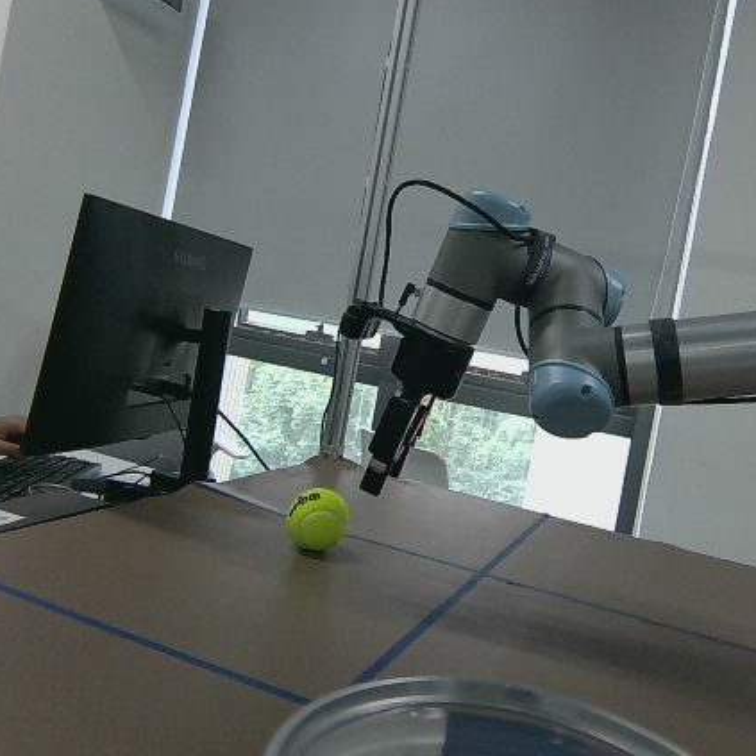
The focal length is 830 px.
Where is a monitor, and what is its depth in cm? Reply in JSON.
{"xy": [131, 367], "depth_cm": 112.8}
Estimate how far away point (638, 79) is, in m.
2.444
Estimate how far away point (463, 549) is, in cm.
101.5
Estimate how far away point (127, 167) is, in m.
2.573
